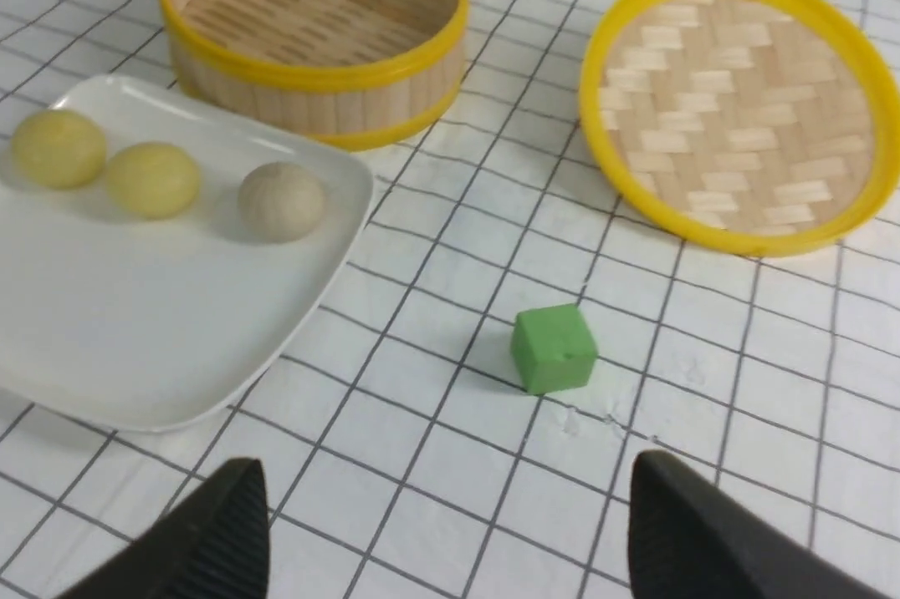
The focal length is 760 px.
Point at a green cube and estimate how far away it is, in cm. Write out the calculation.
Location: (554, 347)
Edge pixels: (545, 307), (562, 389)
Size in pixels = √((562 - 545)² + (389 - 307)²) = 84 px
True size ≈ 4.5 cm
Distance = focal length · true size / size in pixels = 760 · 4.5 / 84 = 40.7 cm
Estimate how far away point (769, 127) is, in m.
0.523
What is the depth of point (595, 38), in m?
0.521
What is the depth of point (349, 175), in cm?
48.8
